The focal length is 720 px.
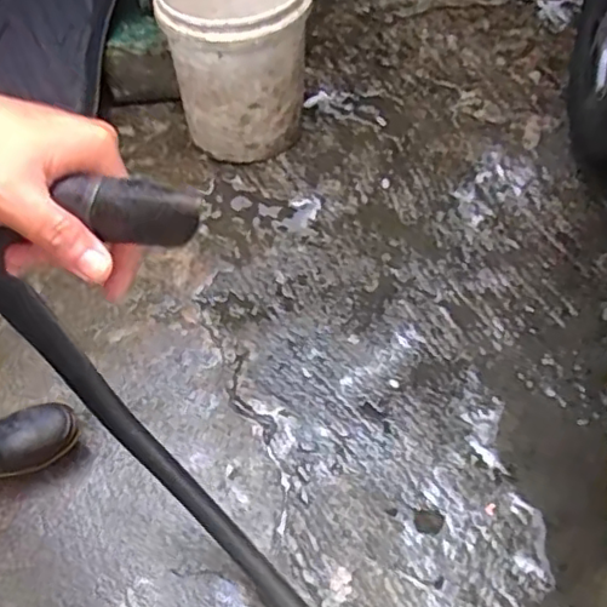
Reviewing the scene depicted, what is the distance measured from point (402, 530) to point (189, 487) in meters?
0.353

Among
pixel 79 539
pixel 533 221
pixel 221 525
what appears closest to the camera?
pixel 221 525

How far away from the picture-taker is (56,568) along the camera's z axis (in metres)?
1.113

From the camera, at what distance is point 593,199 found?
1533 millimetres

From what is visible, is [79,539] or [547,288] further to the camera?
[547,288]

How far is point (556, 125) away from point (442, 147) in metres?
0.252

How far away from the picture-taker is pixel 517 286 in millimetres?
1415

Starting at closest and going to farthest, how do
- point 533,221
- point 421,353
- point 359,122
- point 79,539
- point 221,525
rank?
point 221,525
point 79,539
point 421,353
point 533,221
point 359,122

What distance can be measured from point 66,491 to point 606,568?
0.848m

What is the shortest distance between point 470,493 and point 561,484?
0.471ft

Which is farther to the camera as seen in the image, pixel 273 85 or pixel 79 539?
pixel 273 85

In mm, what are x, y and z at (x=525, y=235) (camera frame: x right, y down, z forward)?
(445, -137, 1499)

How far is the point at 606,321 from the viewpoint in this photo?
136.6cm

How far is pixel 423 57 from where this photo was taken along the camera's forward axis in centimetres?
178.7

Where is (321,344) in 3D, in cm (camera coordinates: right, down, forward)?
(3.2, 7.5, 133.3)

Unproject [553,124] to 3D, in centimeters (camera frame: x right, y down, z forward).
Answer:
(54.8, -39.7, 164.4)

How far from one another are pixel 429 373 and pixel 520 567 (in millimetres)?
345

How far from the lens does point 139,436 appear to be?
3.139ft

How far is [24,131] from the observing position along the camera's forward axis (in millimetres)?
339

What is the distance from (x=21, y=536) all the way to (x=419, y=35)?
4.773ft

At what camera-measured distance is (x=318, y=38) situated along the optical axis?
1824 mm

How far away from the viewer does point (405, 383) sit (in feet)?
4.245

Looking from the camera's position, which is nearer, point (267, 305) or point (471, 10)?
point (267, 305)
